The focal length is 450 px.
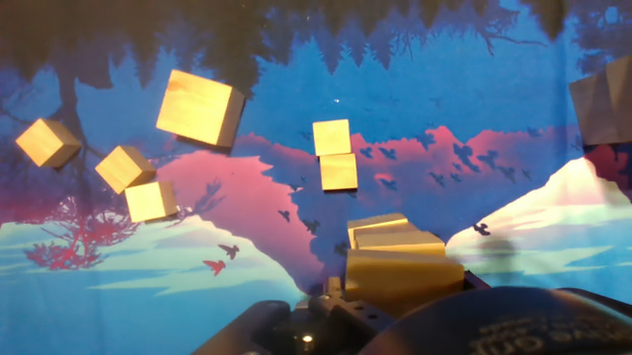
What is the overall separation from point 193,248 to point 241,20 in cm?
21.3

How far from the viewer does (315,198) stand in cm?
40.7

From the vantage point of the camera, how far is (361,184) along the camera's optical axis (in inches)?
15.94

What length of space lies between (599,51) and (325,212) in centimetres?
28.1

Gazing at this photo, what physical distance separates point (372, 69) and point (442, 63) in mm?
62

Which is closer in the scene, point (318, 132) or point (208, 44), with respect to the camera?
point (318, 132)

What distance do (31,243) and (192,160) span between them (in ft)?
0.558

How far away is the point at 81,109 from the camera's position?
1.345ft

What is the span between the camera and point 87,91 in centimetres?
40.9

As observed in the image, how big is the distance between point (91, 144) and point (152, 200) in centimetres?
8.9

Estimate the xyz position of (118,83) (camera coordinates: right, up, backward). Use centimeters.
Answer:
(-18.6, 8.7, -40.8)

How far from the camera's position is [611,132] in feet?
1.141

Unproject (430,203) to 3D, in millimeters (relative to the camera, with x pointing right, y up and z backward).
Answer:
(97, -22, -403)

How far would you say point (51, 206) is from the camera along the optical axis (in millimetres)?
414

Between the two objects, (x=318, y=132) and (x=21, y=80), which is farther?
(x=21, y=80)

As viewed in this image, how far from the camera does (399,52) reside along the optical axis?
0.399 m

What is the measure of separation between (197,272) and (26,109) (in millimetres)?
217

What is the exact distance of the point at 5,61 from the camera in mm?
410

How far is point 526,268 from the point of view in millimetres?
404

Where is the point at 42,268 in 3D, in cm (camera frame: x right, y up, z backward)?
(-26.0, -8.3, -41.7)
